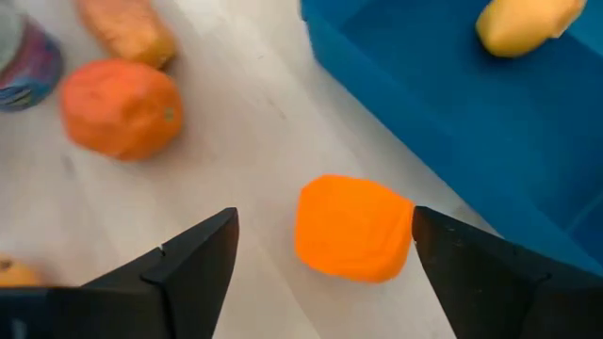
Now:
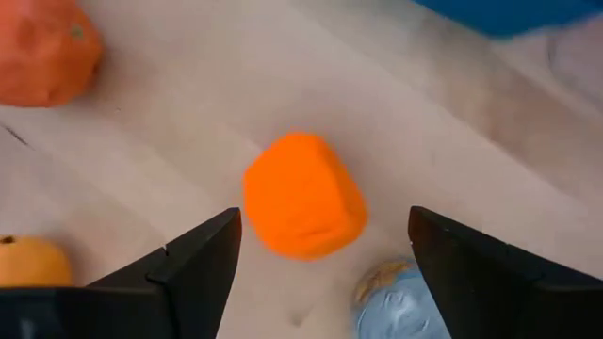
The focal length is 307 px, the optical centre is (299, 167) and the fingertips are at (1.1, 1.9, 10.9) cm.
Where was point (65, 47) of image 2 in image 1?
[154, 124]
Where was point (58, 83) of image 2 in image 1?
[134, 148]
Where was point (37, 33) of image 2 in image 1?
[140, 109]
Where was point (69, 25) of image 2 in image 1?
[166, 110]
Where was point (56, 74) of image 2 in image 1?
[135, 141]
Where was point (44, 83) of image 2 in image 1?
[124, 144]
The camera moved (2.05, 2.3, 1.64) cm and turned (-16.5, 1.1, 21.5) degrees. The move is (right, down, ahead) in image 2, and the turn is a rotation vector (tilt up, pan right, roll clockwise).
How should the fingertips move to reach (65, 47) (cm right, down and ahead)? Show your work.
Match in image 1: (154, 124)
Lens distortion: small
Corrected for the turn = (154, 124) rotated by (16.5, -1.1, -21.5) degrees = (115, 93)
Disparity in x = 115 − 65 = 50 px
Pixels from centre = 115 − 299 = -184 px
Depth = (focal length × move right − pixels from centre × move ahead) / disparity = (307 × 2.05 − (-184) × 1.64) / 50 = (629.35 − (-301.76)) / 50 = 931.11 / 50 = 18.6 cm
Right of the camera ≈ -14.4 cm
Down from the camera ≈ -7.3 cm
From the fingertips = (right, down, depth) − fingertips = (-14.4, -7.3, 18.6) − (1.1, 1.9, 10.9) = (-15.5, -9.2, 7.7) cm
Between the fingers? no
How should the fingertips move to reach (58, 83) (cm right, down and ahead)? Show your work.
Match in image 1: (134, 148)
Lens distortion: small
Corrected for the turn = (134, 148) rotated by (16.5, -1.1, -21.5) degrees = (109, 124)
Disparity in x = 109 − 58 = 51 px
Pixels from centre = 109 − 299 = -190 px
Depth = (focal length × move right − pixels from centre × move ahead) / disparity = (307 × 2.05 − (-190) × 1.64) / 51 = (629.35 − (-311.6)) / 51 = 940.95 / 51 = 18.4 cm
Right of the camera ≈ -14.6 cm
Down from the camera ≈ -5.1 cm
From the fingertips = (right, down, depth) − fingertips = (-14.6, -5.1, 18.4) − (1.1, 1.9, 10.9) = (-15.7, -7.0, 7.5) cm
Between the fingers? no
